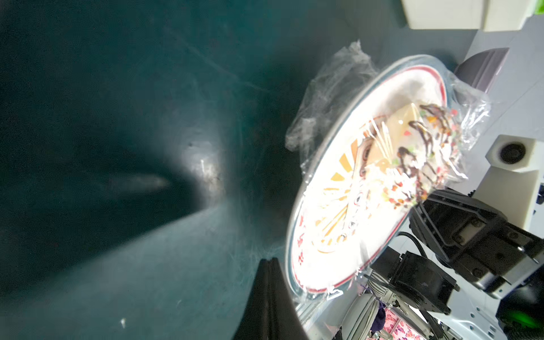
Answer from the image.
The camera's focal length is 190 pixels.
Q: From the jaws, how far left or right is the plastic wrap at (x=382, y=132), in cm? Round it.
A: right 7 centimetres
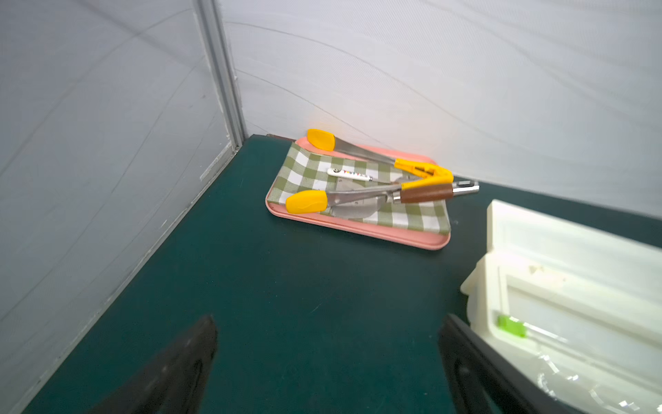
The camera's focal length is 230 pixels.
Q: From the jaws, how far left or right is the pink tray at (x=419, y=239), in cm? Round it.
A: right 14 centimetres
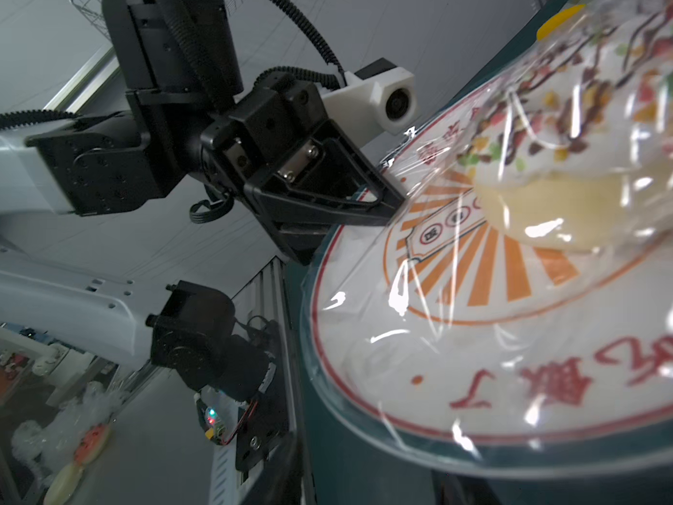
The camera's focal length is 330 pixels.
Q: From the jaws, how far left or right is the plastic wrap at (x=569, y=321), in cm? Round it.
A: right 4 centimetres
